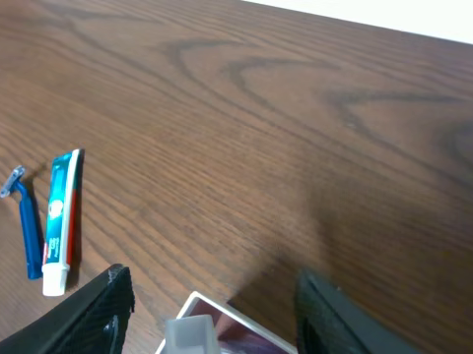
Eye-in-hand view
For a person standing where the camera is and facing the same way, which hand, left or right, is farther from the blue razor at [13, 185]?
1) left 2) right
2

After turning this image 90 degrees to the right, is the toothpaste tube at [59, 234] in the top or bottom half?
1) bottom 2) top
2

